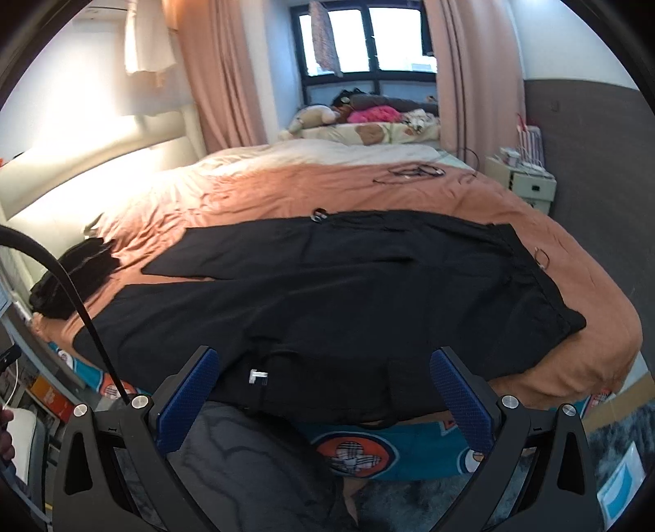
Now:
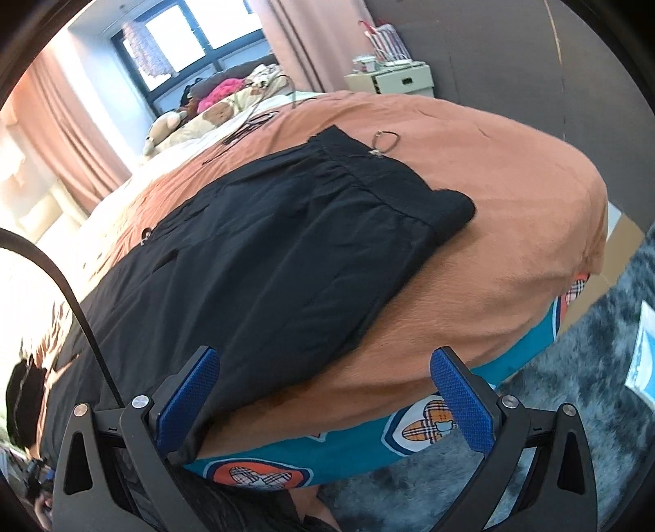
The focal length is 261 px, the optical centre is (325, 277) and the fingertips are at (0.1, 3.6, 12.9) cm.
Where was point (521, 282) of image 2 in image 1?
[588, 369]
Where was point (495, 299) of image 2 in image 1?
[578, 371]
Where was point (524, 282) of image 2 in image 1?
[590, 369]
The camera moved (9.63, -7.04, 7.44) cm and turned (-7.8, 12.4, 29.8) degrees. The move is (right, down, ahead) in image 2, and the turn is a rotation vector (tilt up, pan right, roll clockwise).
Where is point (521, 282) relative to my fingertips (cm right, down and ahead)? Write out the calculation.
In image 1: (588, 369)
Lens distortion: too large to triangulate
Depth ≈ 18.4 cm
Right of the camera ≈ 17.5 cm
Down from the camera ≈ 0.5 cm
From the fingertips = (right, down, depth) - fingertips = (17.5, 0.5, 18.4) - (0.1, 3.6, 12.9) = (17.4, -3.1, 5.5) cm
Between the fingers? no
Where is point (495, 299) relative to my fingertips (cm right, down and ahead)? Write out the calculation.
In image 1: (578, 371)
Lens distortion: too large to triangulate
Depth ≈ 18.7 cm
Right of the camera ≈ 14.6 cm
Down from the camera ≈ 1.9 cm
From the fingertips = (right, down, depth) - fingertips = (14.6, 1.9, 18.7) - (0.1, 3.6, 12.9) = (14.5, -1.7, 5.8) cm
Between the fingers? no
